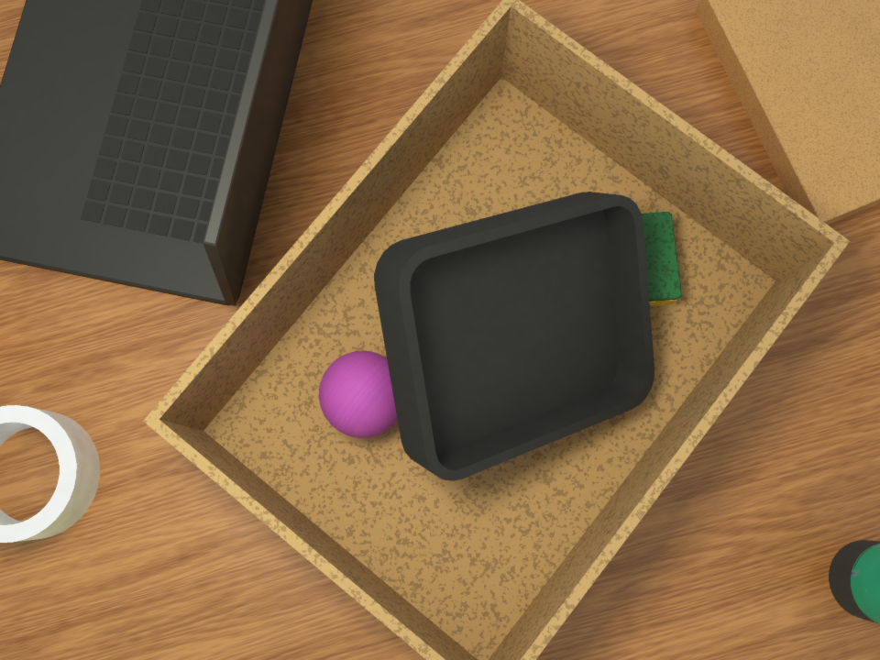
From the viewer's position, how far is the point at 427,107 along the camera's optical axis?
67.0 cm

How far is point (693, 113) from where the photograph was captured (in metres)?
0.79

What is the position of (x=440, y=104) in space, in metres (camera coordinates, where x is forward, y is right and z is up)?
(0.693, 0.000, 0.168)

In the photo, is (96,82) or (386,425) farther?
(96,82)

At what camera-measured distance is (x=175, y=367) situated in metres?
0.75

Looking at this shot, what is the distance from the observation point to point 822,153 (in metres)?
0.75

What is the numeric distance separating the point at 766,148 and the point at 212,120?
0.46 m

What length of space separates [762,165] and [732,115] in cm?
5.0

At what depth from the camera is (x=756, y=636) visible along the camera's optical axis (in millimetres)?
714

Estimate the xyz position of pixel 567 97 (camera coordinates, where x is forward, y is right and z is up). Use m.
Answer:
(0.738, 0.101, 0.184)

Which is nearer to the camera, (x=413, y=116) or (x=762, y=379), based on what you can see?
(x=413, y=116)

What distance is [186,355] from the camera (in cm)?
75.5

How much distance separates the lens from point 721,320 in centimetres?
75.4

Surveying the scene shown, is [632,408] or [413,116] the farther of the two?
[632,408]

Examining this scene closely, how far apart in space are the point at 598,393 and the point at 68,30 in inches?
21.25

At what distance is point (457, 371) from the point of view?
2.171 feet

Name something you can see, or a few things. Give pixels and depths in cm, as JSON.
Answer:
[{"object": "laptop", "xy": [144, 137], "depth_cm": 77.4}, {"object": "tray", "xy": [516, 330], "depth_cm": 68.1}]

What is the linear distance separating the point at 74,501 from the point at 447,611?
295 mm
